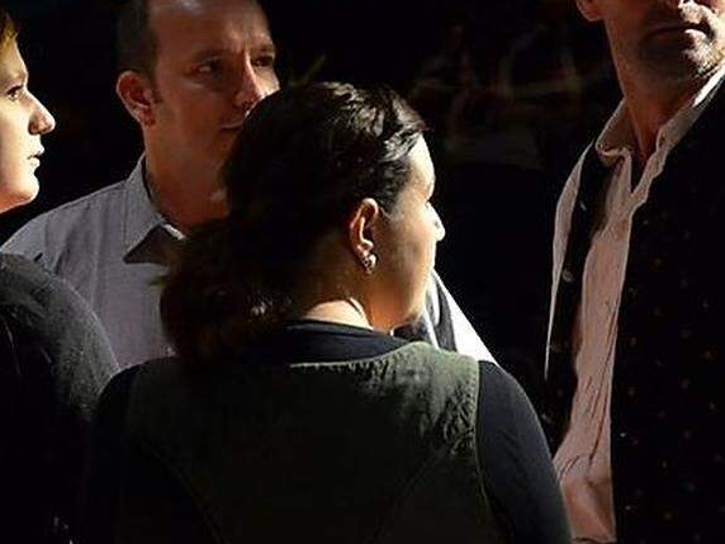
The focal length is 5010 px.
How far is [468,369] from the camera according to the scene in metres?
4.42

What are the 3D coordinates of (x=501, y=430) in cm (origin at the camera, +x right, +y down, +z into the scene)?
(12, 14, 438)

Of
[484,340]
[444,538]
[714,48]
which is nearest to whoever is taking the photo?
[444,538]

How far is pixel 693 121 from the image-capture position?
565 cm

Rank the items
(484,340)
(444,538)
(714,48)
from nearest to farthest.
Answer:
1. (444,538)
2. (714,48)
3. (484,340)

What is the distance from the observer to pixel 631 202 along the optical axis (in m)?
5.84

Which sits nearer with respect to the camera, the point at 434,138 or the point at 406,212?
the point at 406,212

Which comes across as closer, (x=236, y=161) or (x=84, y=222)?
(x=236, y=161)

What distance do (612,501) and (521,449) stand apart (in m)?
1.29

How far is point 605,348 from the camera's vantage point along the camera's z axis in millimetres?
5819

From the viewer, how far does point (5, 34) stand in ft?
15.6

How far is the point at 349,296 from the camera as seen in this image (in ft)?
14.9

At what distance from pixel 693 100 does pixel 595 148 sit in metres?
0.47

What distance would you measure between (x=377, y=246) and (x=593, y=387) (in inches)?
50.4

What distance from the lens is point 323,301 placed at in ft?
14.8

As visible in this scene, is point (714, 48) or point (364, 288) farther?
point (714, 48)

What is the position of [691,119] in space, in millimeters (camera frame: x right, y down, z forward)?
(370, -171, 5653)

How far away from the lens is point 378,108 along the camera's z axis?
182 inches

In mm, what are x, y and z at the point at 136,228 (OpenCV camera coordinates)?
(-287, -55, 6354)

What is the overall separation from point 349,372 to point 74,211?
213 centimetres

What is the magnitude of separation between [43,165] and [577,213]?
344cm

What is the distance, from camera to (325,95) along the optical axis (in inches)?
182

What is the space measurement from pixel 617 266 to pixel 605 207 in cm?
26
